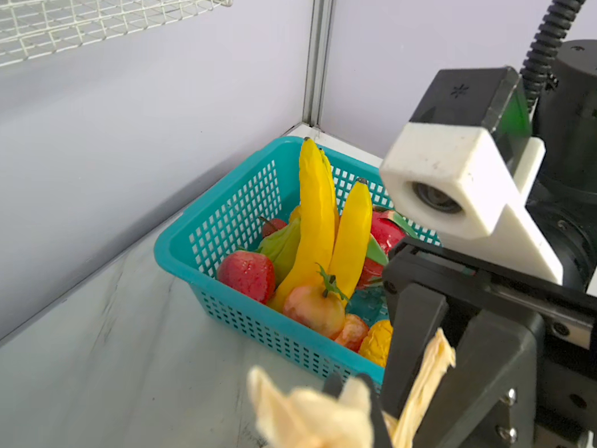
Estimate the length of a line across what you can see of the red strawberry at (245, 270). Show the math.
True size ≈ 5.8 cm
Edges: (224, 259), (275, 285)
Size in the image = √((275 - 224)² + (285 - 259)²) = 57 px
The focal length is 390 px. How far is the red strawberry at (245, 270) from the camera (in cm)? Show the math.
Depth = focal length · true size / size in the image = 390 · 5.8 / 57 = 39.7 cm
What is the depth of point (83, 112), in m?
0.394
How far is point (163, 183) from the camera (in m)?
0.527
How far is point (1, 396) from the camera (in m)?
0.342
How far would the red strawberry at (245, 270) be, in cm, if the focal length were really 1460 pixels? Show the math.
Depth = focal length · true size / size in the image = 1460 · 5.8 / 57 = 148.6 cm
